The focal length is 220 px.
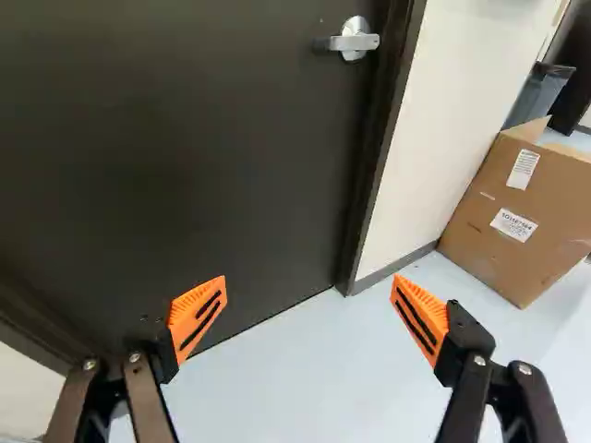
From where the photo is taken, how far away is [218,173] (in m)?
0.556

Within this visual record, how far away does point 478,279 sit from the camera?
49.17 inches

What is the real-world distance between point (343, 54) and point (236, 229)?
539 millimetres

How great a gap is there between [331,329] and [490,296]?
912 mm

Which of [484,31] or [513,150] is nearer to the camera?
[484,31]

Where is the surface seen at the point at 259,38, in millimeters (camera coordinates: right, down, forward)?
(-87, -381, 428)

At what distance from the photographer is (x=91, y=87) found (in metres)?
0.361

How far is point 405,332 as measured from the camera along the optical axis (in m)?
1.008

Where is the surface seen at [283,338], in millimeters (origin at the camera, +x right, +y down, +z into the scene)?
(-90, 477, 969)

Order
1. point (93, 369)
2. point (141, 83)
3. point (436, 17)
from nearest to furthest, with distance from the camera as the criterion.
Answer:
point (93, 369), point (141, 83), point (436, 17)

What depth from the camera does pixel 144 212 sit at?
52.5 centimetres

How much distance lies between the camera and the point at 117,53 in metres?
0.352

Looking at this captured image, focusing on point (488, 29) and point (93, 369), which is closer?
point (93, 369)

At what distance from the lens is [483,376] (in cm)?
9.4

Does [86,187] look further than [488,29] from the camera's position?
No

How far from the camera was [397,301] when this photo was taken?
0.169 metres

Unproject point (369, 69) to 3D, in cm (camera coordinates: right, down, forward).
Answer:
(17.7, -42.8, 57.7)

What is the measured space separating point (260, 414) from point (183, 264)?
1.981ft

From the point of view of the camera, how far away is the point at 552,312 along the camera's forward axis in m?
1.100

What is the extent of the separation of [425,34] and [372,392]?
3.737ft

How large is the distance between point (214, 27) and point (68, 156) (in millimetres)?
360

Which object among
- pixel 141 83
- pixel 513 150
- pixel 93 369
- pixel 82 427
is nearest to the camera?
pixel 82 427

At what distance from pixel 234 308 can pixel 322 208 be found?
533mm
